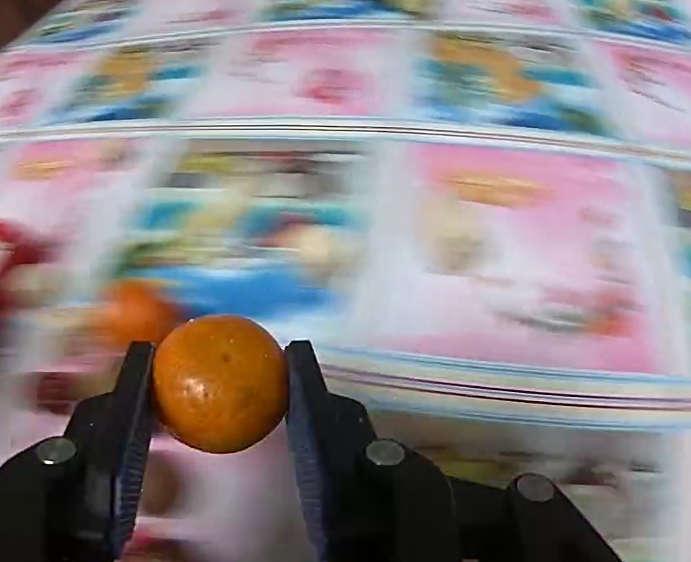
**Question:** Between pixel column 364, row 445 and pixel column 119, row 233, which is nearer the lens?
A: pixel column 364, row 445 B: pixel column 119, row 233
**Answer:** A: pixel column 364, row 445

**Question:** Based on this photo, what's the distance between pixel column 229, row 271 and pixel column 364, row 445?
A: 23.5 cm B: 15.6 cm C: 35.5 cm D: 10.3 cm
**Answer:** B: 15.6 cm

**Question:** Give me the range from the camera to pixel column 527, row 461.
A: 3.8 cm B: 8.0 cm C: 16.6 cm
**Answer:** C: 16.6 cm

